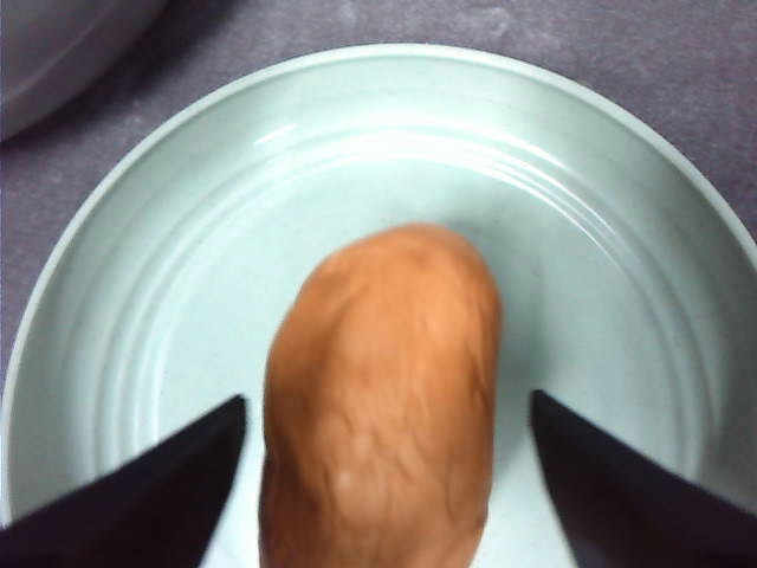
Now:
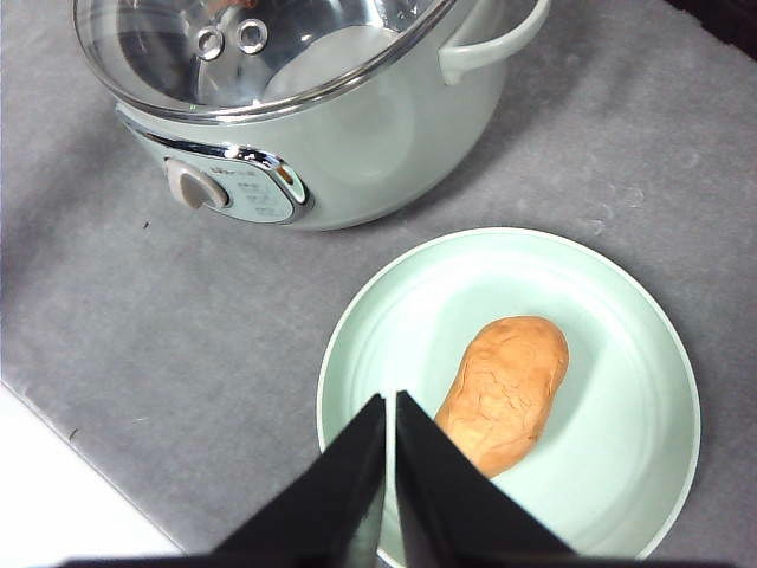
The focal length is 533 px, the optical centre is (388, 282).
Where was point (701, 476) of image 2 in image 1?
out of view
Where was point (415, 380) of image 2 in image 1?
hidden
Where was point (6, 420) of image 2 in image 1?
out of view
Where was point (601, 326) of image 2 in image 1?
[549, 212]
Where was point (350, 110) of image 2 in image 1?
out of view
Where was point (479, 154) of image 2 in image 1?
out of view
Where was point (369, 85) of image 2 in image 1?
out of view
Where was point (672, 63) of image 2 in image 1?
out of view
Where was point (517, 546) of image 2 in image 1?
on the gripper
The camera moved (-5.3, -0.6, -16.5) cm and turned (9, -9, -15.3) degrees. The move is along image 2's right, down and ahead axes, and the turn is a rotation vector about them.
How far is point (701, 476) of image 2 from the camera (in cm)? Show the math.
Same point in image 1: out of view, so can't triangulate
Estimated depth ≈ 27.8 cm
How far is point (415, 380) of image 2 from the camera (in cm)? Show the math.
Same point in image 1: hidden, so can't triangulate
Estimated depth ≈ 32.5 cm
